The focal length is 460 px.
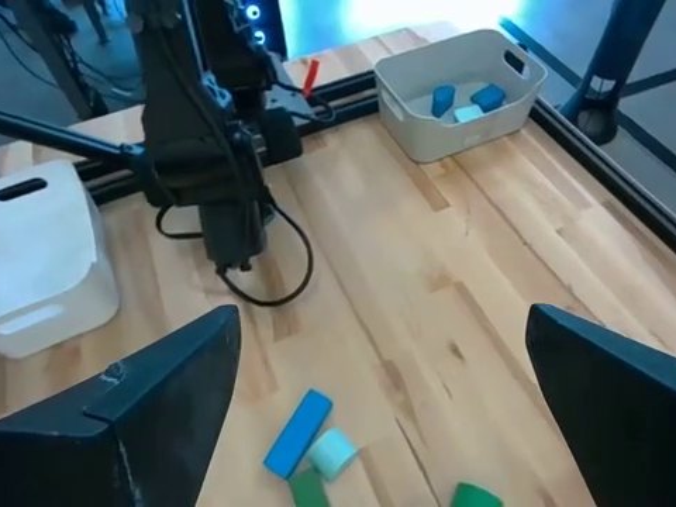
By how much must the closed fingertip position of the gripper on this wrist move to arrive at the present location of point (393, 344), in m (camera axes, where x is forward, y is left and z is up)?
(0.350, -0.043, -0.073)

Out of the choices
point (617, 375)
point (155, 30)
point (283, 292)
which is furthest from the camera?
point (283, 292)

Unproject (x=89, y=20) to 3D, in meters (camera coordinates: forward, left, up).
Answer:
(2.481, 1.343, 1.262)

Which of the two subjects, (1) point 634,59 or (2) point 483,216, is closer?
(2) point 483,216

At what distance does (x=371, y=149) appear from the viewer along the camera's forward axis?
2.050 feet

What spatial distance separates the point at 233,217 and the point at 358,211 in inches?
7.41

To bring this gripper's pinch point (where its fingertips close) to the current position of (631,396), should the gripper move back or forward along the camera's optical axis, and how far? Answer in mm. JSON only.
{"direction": "back", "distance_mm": 36}

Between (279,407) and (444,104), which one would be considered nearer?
(279,407)

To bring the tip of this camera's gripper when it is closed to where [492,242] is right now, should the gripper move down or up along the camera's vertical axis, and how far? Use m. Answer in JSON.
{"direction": "up", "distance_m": 0.030}

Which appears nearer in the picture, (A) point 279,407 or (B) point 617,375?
(B) point 617,375

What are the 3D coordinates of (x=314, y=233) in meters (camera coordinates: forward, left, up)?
(0.549, 0.027, 0.025)

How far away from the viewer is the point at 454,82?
678 millimetres

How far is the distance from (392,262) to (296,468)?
0.233m

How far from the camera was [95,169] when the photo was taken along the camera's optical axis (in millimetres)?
608

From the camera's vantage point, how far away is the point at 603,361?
0.079 meters

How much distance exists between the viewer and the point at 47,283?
1.744ft

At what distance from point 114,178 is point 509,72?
0.554 meters

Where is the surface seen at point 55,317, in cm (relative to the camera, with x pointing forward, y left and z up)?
(45.6, 27.8, -6.3)

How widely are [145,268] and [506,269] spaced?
1.346ft

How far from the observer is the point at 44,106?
6.851 ft

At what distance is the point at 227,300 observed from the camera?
19.86 inches

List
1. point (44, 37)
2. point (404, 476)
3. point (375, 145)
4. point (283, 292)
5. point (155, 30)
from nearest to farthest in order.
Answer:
point (155, 30) < point (404, 476) < point (283, 292) < point (375, 145) < point (44, 37)

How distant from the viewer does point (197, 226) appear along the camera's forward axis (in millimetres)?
569

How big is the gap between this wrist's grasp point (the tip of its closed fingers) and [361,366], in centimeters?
35.2

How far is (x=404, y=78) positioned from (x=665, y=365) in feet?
2.052

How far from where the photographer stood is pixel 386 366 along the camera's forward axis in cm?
44.6

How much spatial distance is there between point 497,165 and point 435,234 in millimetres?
144
